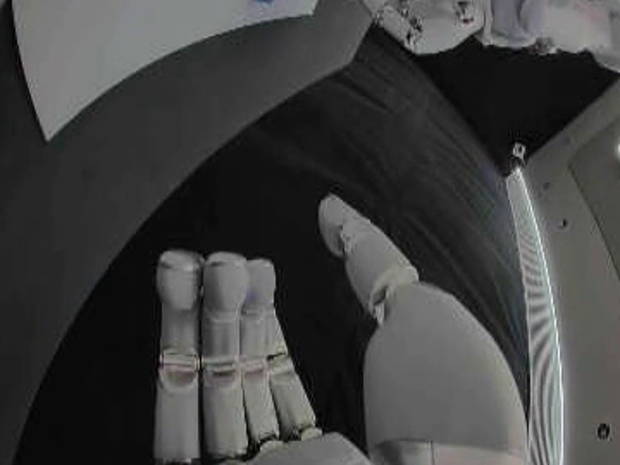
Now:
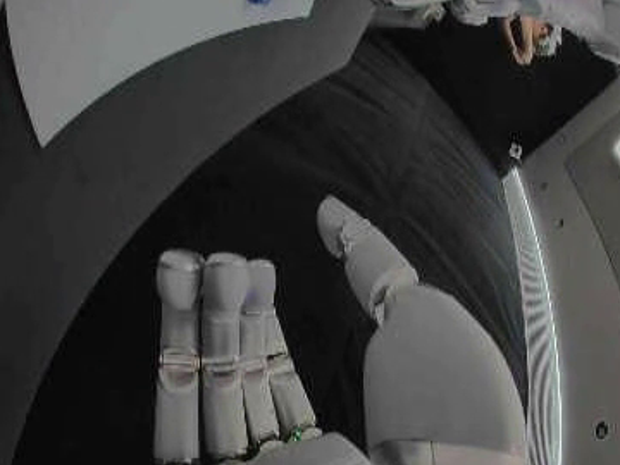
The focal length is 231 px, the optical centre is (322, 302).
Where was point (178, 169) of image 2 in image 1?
[180, 167]
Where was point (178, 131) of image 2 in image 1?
[180, 129]
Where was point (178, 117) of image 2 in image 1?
[180, 115]
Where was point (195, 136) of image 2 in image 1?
[197, 135]
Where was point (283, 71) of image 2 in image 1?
[286, 69]
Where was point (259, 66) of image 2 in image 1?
[261, 64]
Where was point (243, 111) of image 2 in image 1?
[246, 109]
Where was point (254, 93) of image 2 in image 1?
[256, 91]
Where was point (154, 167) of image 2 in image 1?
[156, 166]
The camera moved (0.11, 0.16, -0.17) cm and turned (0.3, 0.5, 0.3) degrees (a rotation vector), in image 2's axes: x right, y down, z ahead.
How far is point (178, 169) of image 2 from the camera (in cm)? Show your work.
Match in image 1: (180, 167)
Lens distortion: too large to triangulate
Estimated depth ≈ 27.0 cm
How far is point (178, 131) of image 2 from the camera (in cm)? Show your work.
Match in image 1: (180, 129)
Lens distortion: too large to triangulate
Estimated depth ≈ 22.2 cm
